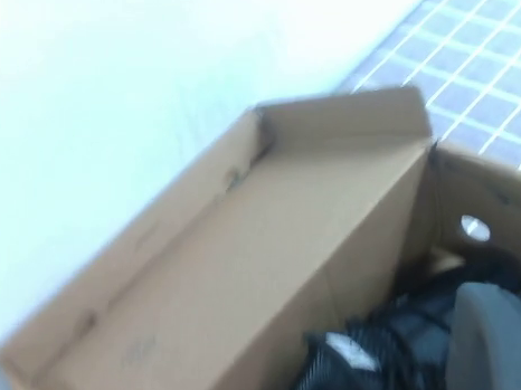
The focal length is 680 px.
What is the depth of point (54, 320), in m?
0.580
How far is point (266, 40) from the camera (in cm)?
64.5
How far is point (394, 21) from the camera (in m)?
0.798
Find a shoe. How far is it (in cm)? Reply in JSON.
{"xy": [363, 382], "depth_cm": 42.3}
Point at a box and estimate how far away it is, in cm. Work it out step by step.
Position in the image: (252, 250)
Edges: (7, 374), (519, 173)
Size in pixels = √((519 - 7)² + (374 - 173)²) = 550 px
Real size ≈ 41.2 cm
Depth = focal length × real size / size in pixels = 680 × 41.2 / 550 = 50.9 cm
